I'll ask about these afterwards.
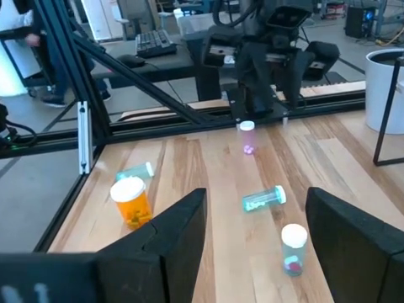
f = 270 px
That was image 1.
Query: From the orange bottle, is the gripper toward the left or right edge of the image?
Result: Right.
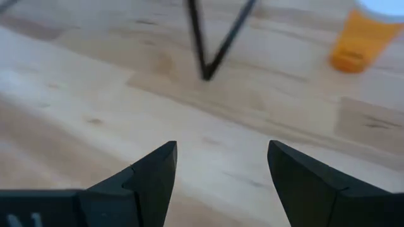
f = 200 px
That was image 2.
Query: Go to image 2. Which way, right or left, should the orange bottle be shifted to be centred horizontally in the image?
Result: Left.
